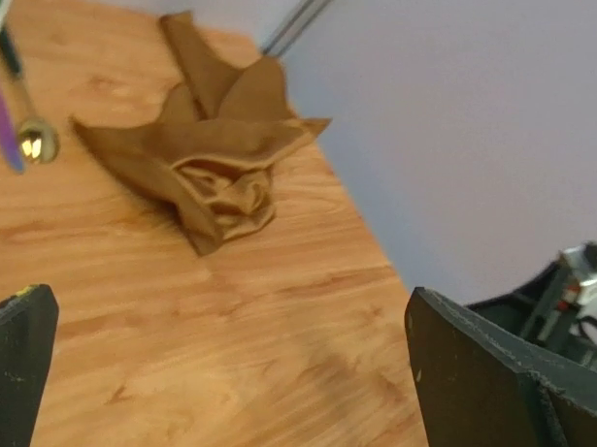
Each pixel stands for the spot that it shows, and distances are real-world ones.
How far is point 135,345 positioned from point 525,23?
2.131 ft

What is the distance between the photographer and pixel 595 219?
82.1cm

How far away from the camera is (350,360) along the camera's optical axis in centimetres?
72.1

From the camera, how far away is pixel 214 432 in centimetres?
53.6

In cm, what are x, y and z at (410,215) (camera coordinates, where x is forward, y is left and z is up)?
(96.1, -16.3, 1.1)

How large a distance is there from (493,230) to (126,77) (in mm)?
529

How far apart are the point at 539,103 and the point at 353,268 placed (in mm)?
320

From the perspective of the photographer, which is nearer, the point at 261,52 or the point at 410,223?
the point at 410,223

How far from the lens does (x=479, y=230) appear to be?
2.971 ft

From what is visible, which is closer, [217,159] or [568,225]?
[217,159]

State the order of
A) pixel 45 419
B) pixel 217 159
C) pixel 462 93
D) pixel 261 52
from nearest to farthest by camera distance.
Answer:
pixel 45 419 < pixel 217 159 < pixel 462 93 < pixel 261 52

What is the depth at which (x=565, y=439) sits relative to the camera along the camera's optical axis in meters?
0.08

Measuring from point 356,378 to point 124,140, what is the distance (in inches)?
14.30

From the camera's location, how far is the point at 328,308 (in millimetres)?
749

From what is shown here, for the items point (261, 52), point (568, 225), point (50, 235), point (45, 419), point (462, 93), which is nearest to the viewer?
point (45, 419)

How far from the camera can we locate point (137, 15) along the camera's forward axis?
0.84m

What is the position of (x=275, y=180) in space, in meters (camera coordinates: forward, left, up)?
(0.831, 0.033, 0.056)

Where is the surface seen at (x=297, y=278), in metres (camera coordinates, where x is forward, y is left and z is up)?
(0.743, 0.003, -0.065)

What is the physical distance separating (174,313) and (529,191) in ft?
1.70

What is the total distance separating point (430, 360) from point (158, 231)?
1.722ft

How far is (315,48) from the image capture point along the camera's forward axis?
1040 mm

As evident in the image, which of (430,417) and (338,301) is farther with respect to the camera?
(338,301)

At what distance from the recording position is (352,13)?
3.269 feet
